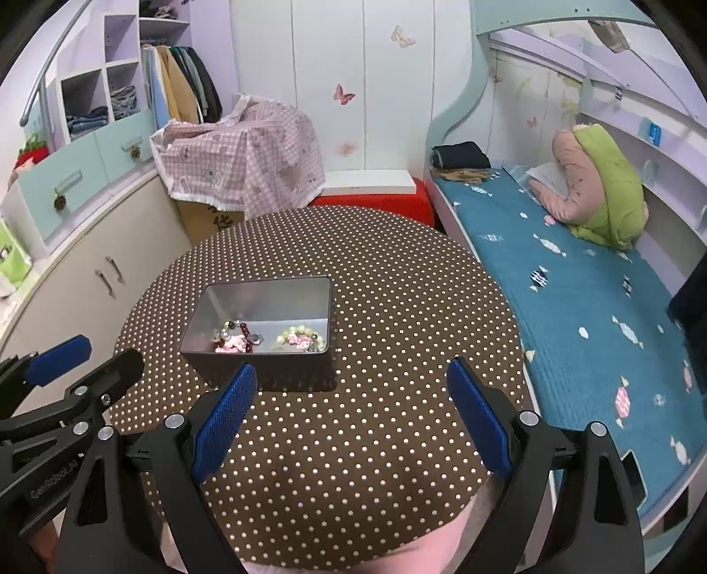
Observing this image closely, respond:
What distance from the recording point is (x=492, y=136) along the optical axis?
1.348 meters

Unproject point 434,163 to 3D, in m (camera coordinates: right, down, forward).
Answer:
(0.480, -0.733, 1.353)

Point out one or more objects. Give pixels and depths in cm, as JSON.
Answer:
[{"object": "tin", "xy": [265, 327], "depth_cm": 31.6}]

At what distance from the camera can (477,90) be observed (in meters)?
1.144

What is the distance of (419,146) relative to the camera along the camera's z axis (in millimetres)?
1485

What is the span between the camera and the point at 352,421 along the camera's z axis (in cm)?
23.3

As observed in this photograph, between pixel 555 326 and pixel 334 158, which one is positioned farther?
pixel 334 158

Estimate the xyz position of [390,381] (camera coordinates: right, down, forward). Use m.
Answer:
(0.042, 0.086, 0.261)

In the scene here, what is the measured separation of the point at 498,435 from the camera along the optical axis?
64 mm

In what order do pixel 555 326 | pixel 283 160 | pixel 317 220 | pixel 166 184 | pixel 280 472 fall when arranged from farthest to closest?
1. pixel 283 160
2. pixel 166 184
3. pixel 555 326
4. pixel 317 220
5. pixel 280 472

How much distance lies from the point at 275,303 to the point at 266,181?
81.6 centimetres

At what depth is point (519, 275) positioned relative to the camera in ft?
2.572

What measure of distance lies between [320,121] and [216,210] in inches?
33.70

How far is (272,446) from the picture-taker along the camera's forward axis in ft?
0.706

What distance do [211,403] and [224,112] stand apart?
1.748m

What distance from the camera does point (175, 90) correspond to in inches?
32.20

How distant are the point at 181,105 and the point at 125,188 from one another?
0.507 meters

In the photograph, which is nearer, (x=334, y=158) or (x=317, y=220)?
(x=317, y=220)
